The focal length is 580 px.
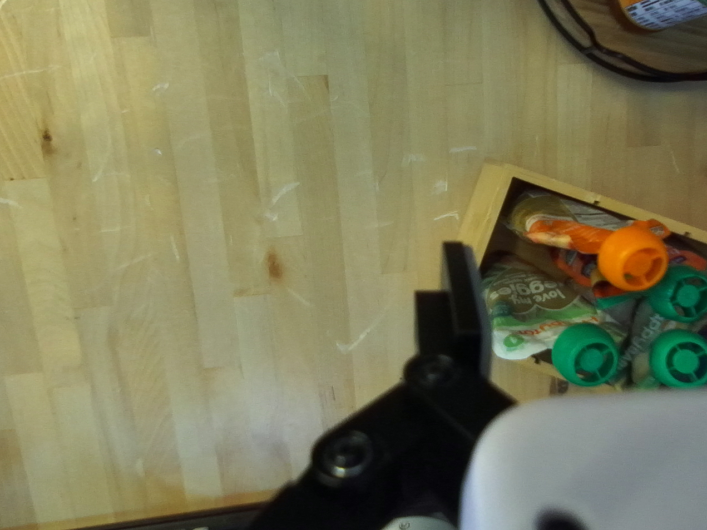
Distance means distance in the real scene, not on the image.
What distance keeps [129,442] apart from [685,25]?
1.723ft

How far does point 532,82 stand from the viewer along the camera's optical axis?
0.421 meters

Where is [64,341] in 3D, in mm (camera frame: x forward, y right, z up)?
(447, -210, -56)

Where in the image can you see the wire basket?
(670, 77)

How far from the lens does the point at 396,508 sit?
0.110 m

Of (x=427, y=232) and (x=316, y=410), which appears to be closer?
(x=427, y=232)

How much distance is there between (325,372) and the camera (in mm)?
465

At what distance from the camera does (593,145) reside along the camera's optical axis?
0.434 meters

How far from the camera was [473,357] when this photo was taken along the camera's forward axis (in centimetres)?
12.0

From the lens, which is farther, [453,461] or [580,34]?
[580,34]

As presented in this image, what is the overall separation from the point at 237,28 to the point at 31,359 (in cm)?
28.2

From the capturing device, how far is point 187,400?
46.3 centimetres

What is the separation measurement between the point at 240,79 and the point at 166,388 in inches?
9.36

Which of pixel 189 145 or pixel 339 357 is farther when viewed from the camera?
pixel 339 357

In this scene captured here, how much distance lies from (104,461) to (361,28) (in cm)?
37.9

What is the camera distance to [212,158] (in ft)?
1.384

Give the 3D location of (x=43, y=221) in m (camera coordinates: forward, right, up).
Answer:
(0.426, -0.215, 0.031)

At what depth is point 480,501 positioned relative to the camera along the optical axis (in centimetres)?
7.9
